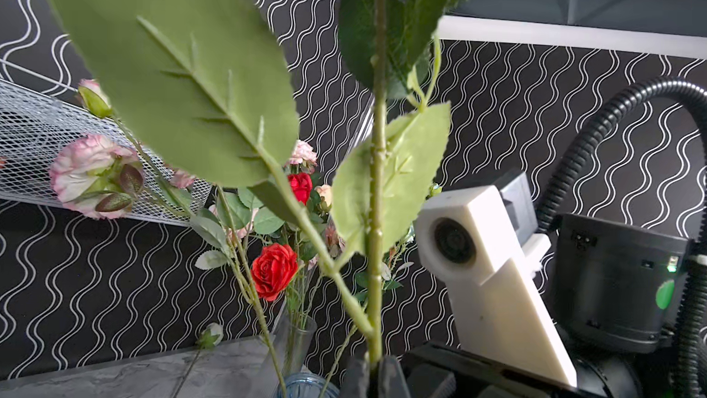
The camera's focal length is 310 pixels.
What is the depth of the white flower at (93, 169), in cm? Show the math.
Real size: about 7.1 cm
Edges: (85, 214), (100, 134)
Size in the image = sqrt((100 - 85)^2 + (214 - 134)^2) = 81 px
Distance = focal length * real size / size in the image = 310 * 7.1 / 81 = 27.2 cm
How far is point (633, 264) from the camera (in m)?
0.149
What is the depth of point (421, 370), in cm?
13.6
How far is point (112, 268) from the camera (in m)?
0.554
